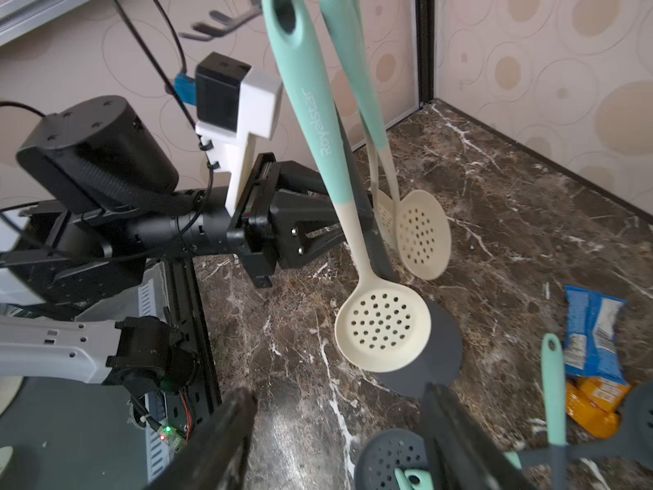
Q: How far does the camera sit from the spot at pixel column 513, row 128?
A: Approximately 568 mm
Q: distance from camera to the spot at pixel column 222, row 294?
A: Approximately 575 mm
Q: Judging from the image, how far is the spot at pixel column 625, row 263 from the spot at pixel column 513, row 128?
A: Approximately 323 mm
